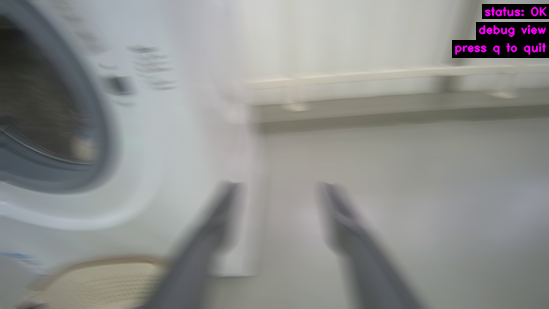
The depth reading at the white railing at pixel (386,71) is 107.1 centimeters.
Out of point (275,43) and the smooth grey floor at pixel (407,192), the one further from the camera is point (275,43).
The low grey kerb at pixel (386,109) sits 107.8 centimeters from the camera.
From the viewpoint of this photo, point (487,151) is 82.8 centimeters away.
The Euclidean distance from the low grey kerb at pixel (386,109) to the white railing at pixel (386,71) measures 19.4 centimeters.
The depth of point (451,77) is 115.3 centimeters.
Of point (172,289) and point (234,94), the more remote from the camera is point (234,94).
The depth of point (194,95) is 25.8 centimeters.
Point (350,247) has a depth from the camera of 7.8 centimeters.
